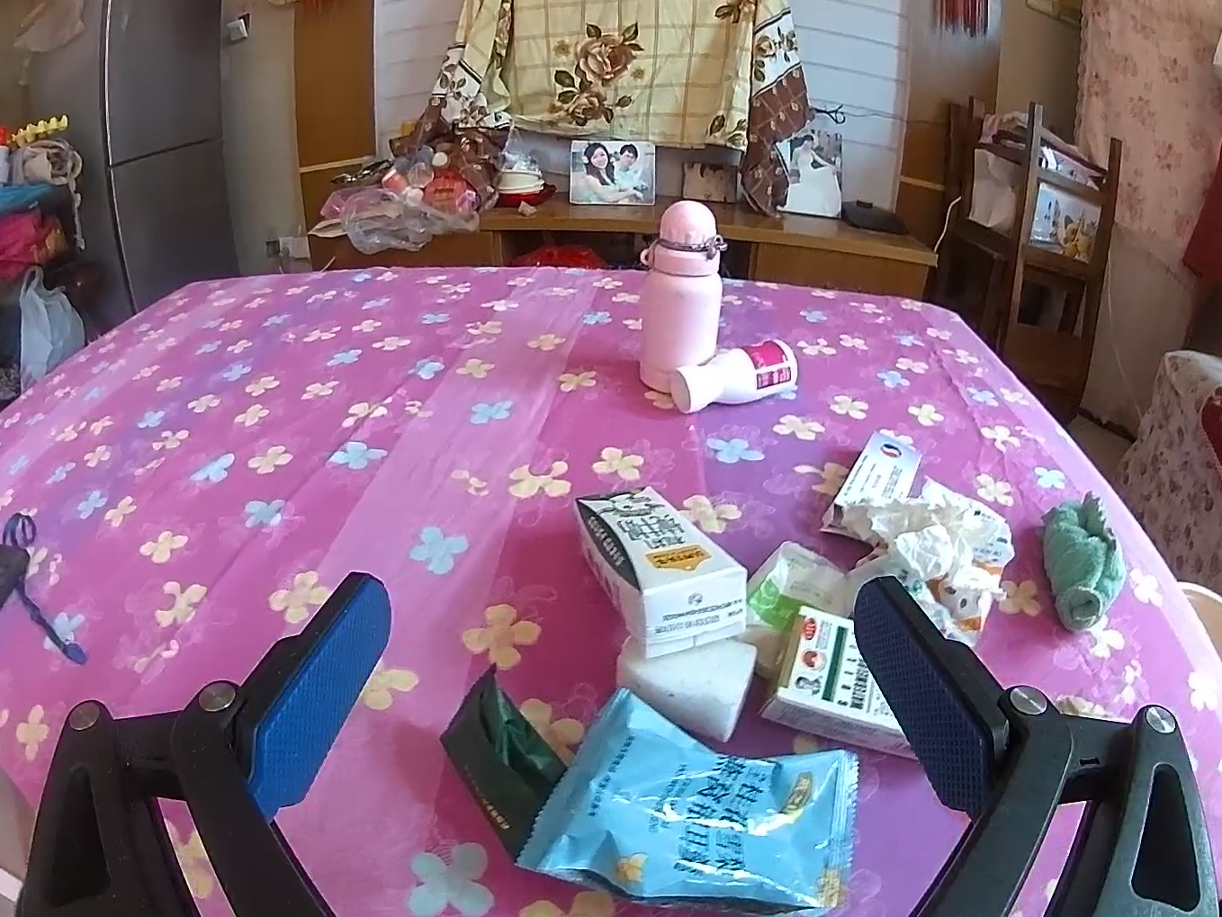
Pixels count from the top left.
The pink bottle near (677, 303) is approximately 6.8 centimetres in width.
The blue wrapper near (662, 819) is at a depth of 16.3 centimetres.
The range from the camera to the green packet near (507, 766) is 18.5 centimetres.
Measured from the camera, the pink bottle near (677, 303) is 45.5 centimetres away.
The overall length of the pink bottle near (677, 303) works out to 14.3 centimetres.
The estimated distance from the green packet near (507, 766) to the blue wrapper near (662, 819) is 6.4 centimetres.
